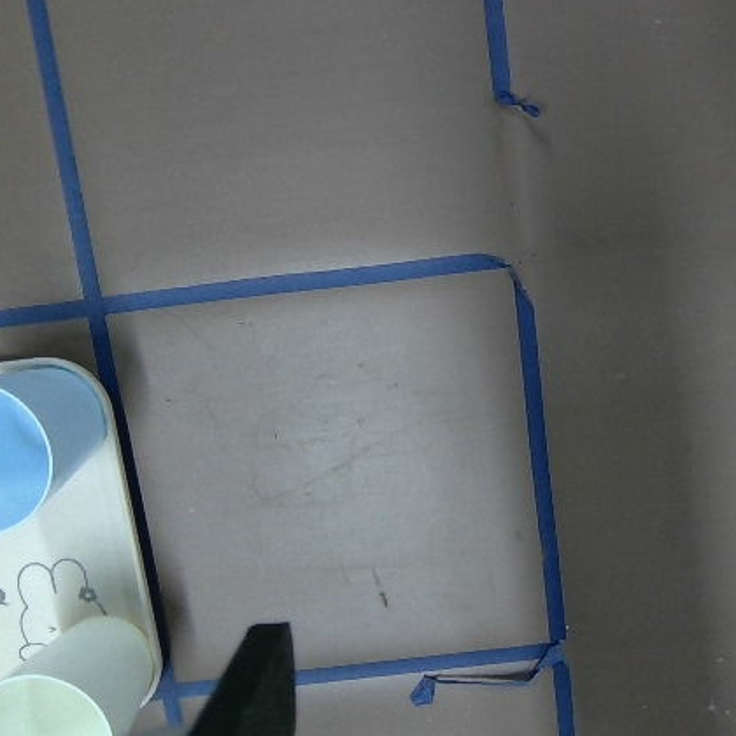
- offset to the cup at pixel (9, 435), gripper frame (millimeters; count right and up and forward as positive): -283, -26, 294
